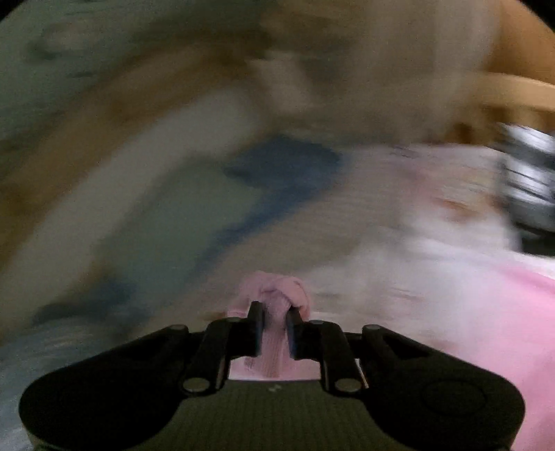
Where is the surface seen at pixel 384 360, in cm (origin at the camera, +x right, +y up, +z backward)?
(3.1, -3.4, -7.0)

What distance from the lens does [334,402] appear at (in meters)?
0.054

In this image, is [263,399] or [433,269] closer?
[263,399]

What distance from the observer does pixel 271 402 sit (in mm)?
55

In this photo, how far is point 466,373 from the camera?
5.4cm

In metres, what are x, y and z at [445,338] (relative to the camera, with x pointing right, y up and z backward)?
(0.286, -0.159, -0.371)

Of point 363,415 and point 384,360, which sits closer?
point 363,415

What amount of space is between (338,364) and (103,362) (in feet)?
0.238

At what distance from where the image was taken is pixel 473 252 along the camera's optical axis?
0.446m

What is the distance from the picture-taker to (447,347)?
358 mm

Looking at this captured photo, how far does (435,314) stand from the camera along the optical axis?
1.353 feet

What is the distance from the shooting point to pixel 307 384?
0.204 feet

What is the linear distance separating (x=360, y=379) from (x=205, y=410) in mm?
41

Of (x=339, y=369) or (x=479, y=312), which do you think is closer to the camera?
(x=339, y=369)

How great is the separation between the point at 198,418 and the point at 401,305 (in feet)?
1.643

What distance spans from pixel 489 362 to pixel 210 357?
1.463 ft

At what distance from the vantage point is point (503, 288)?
1.154 feet
